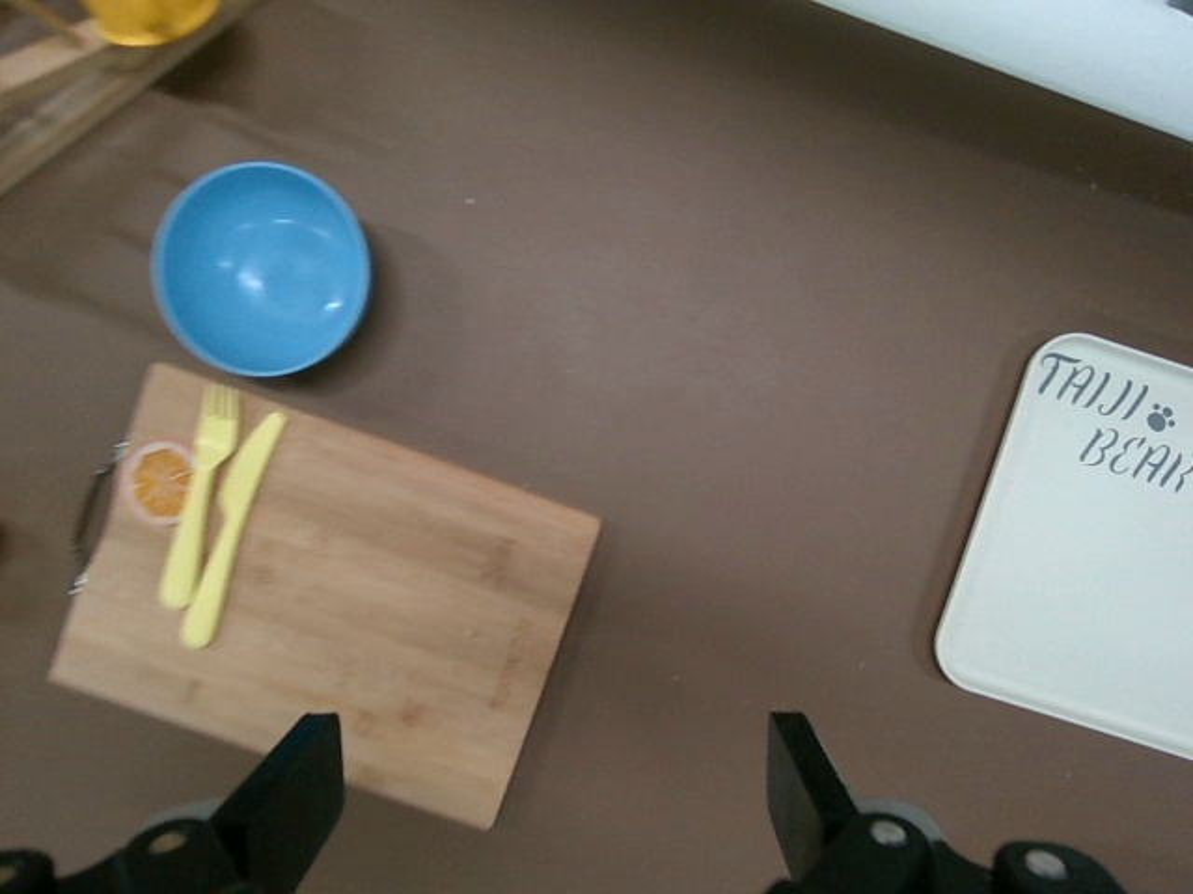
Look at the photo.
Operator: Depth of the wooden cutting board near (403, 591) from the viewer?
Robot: 50.1 centimetres
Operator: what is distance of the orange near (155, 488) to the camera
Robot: 49.4 centimetres
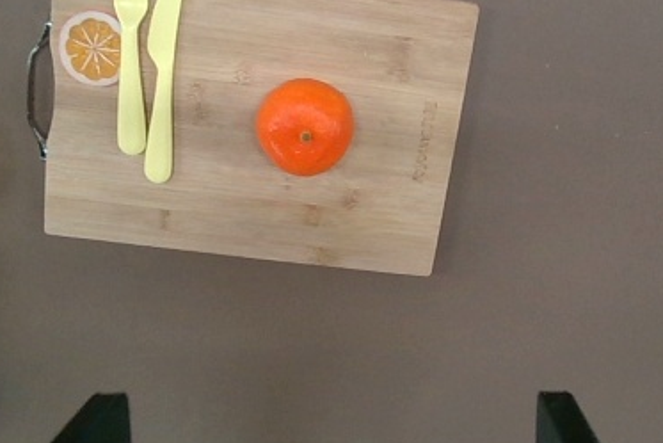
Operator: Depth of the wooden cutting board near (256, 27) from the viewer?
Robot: 54.0 centimetres
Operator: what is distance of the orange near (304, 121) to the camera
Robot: 50.6 centimetres
